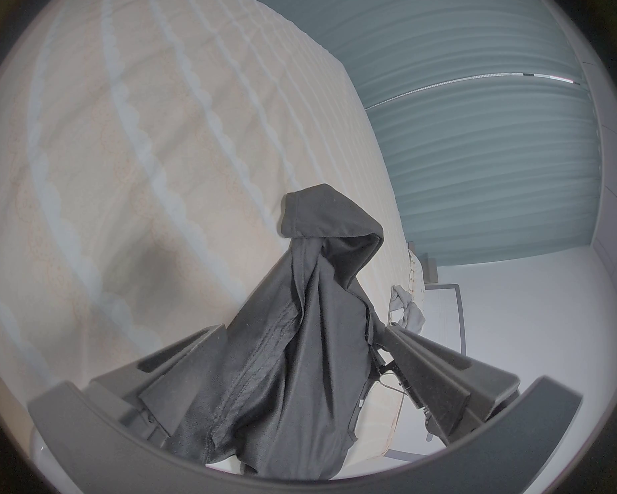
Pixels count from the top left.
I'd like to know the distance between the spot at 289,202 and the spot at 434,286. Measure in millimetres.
~1839 mm

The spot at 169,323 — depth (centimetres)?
~9.3 cm

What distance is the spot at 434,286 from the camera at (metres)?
~1.456 m

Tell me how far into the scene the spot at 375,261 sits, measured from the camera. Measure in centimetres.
~47.2 cm

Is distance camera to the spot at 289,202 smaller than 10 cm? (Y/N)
N

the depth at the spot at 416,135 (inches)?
~40.8 in

